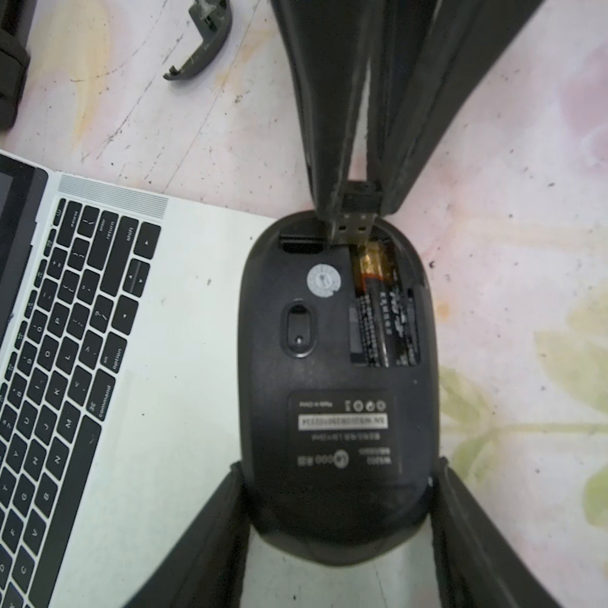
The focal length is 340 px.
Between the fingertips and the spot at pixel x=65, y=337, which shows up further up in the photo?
In the photo, the spot at pixel x=65, y=337 appears further up.
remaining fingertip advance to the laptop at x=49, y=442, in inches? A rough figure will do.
Looks like 3 in.
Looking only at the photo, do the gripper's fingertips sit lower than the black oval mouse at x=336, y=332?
Yes.
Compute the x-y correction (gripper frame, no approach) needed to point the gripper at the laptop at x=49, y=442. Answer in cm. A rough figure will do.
Move 16 cm to the left and 6 cm down.
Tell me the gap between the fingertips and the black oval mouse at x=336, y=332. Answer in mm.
It's 41 mm.
